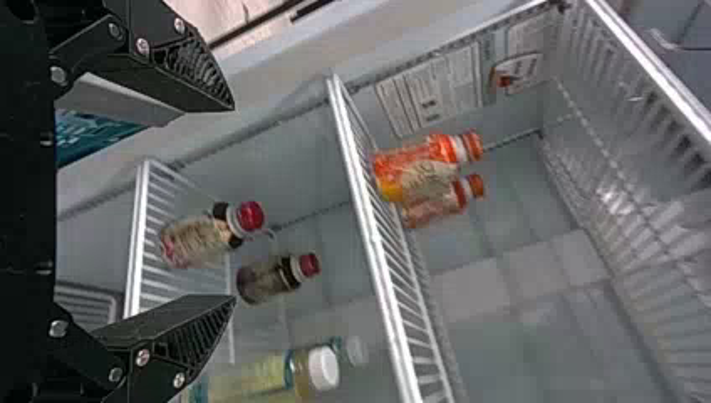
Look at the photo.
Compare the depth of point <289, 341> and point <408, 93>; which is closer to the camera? point <408, 93>
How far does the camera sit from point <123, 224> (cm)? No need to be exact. 61
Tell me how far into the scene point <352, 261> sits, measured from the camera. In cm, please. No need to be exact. 69
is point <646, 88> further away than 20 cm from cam yes
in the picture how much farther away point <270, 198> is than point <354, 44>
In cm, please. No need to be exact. 24
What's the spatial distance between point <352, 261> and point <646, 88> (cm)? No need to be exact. 51
